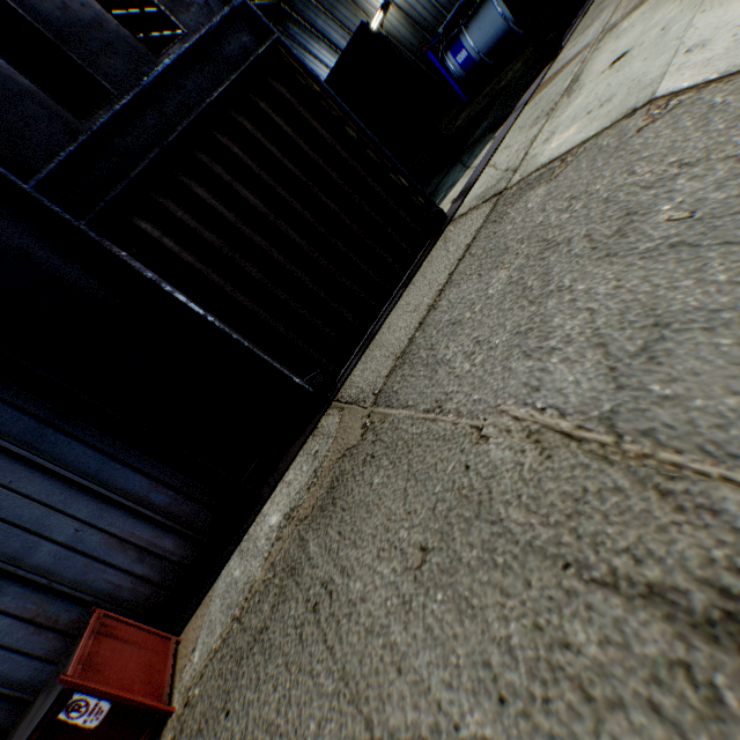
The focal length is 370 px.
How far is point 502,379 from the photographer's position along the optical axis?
3.25m

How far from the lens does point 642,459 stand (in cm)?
220

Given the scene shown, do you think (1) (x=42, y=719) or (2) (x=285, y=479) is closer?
(1) (x=42, y=719)

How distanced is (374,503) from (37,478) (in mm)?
4733

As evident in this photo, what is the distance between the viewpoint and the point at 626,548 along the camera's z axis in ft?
5.82

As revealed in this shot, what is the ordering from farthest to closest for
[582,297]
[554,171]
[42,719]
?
1. [554,171]
2. [42,719]
3. [582,297]

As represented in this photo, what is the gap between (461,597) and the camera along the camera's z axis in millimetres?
2283

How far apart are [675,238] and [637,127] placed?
2.07 metres

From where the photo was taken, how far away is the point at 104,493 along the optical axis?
17.4ft

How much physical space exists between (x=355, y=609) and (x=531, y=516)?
5.35 ft

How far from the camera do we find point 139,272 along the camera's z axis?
5965 mm

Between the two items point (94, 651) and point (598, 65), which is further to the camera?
point (598, 65)

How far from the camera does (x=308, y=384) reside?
21.0ft

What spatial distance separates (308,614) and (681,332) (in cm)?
373

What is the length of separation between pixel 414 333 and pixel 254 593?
3916 millimetres

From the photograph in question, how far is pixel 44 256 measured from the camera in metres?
5.46

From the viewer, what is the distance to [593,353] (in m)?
2.82

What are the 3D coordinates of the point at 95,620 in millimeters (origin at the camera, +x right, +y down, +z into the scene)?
(-3407, 3105, 4590)

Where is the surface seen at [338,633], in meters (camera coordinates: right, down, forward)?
(-0.25, 2.07, 2.92)

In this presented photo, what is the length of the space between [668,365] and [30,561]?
742cm

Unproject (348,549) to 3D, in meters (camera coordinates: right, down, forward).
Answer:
(-0.20, 1.69, 3.47)

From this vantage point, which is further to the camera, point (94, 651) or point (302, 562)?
point (94, 651)

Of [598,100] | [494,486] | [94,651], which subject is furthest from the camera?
[598,100]
